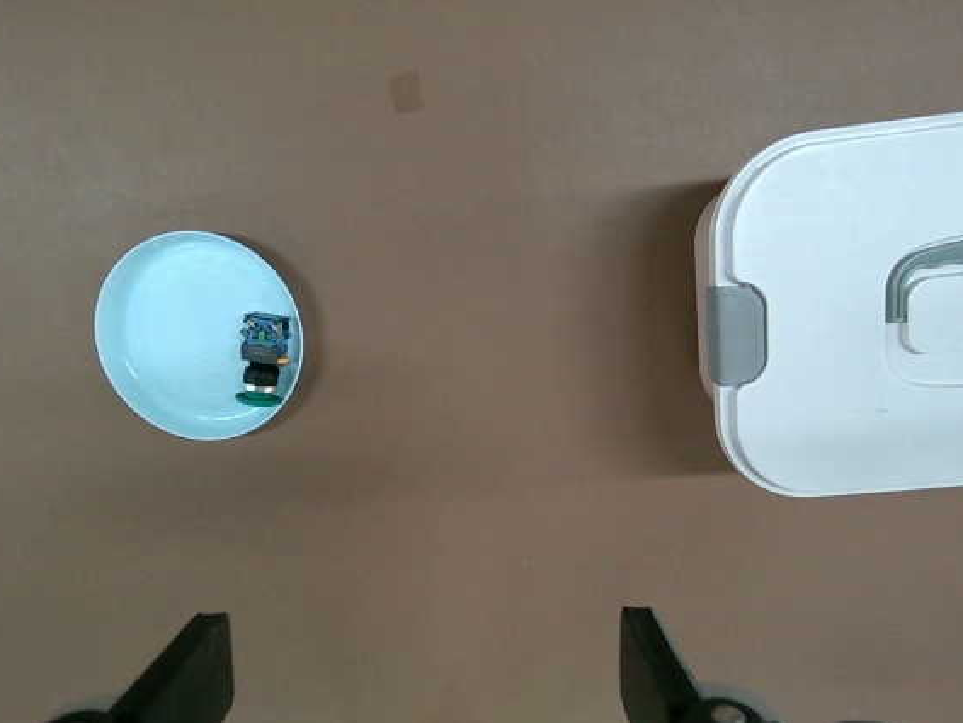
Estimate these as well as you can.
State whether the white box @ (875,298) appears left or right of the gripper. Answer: right
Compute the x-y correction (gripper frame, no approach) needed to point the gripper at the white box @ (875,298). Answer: right: 0.262 metres; up: 0.087 metres
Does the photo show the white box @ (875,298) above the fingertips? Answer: yes
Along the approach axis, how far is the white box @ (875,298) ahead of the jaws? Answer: approximately 0.254 metres
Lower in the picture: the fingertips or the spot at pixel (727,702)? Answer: the spot at pixel (727,702)
